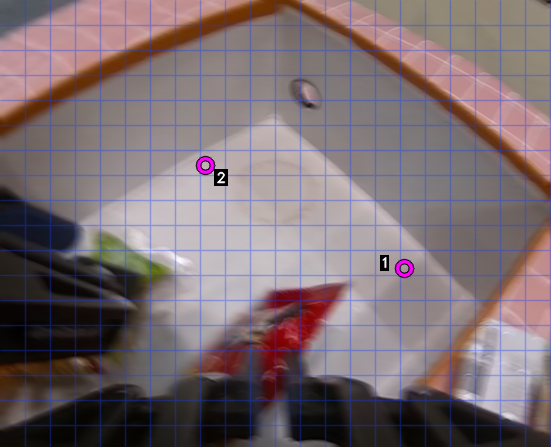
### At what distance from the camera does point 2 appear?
30.4cm

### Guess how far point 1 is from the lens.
26.5cm

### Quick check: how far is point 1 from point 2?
15.8cm

